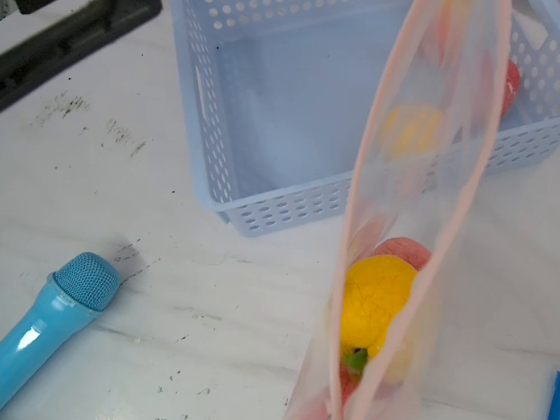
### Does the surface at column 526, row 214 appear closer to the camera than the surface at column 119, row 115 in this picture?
Yes

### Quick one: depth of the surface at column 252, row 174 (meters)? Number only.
0.392

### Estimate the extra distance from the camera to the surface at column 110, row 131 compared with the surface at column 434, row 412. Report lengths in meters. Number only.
0.162

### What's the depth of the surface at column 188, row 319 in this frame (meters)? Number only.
0.345

